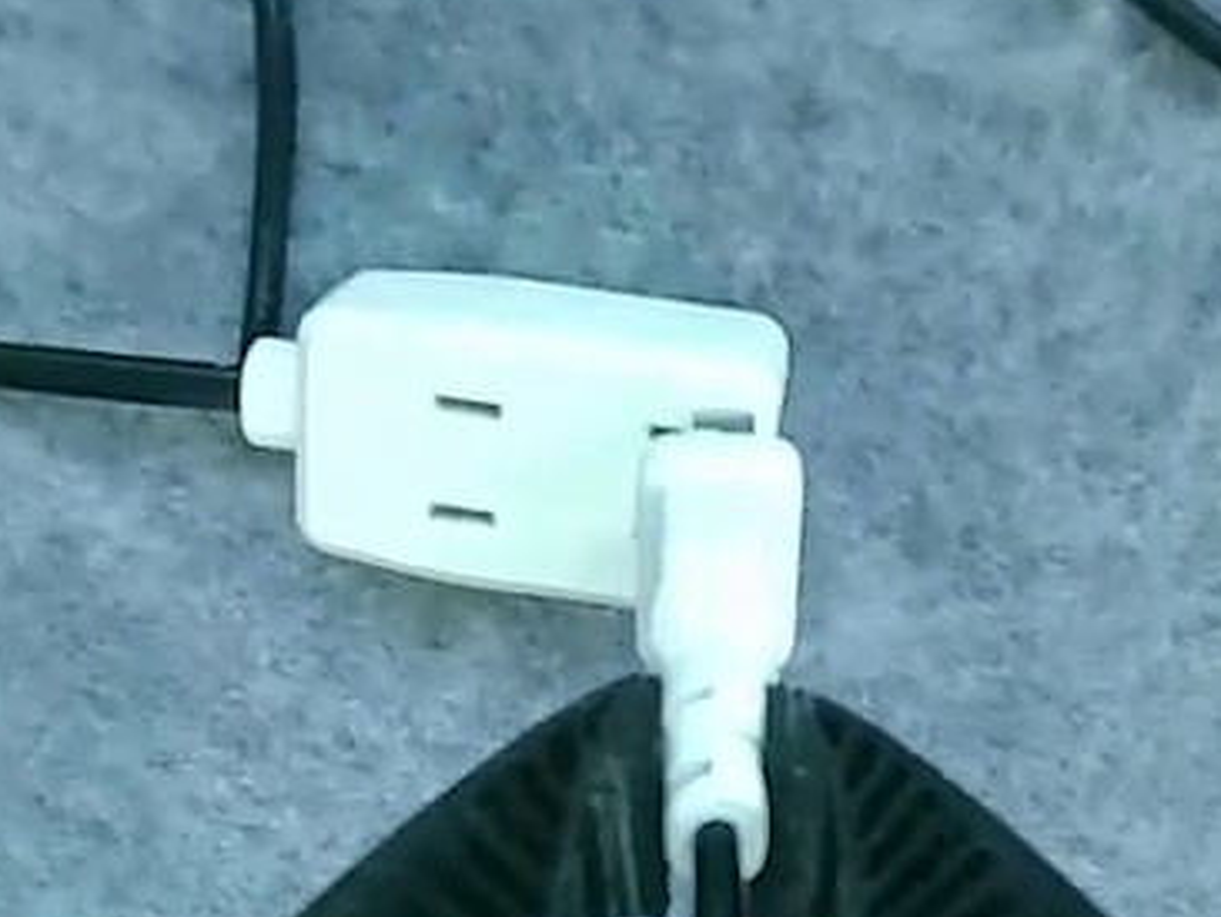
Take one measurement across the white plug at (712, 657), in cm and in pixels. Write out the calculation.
Actual size ≈ 1.3 cm
Edges: (643, 657), (787, 657)
Size in the image = 787 − 643 = 144 px
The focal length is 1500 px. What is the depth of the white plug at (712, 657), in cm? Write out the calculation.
Distance from the camera = focal length × actual size / size in the image = 1500 × 1.3 / 144 = 13.5 cm
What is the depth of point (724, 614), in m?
0.130
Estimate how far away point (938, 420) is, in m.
0.168
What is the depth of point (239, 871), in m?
0.196
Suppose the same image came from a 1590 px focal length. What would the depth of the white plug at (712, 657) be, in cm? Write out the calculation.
Distance from the camera = focal length × actual size / size in the image = 1590 × 1.3 / 144 = 14.4 cm
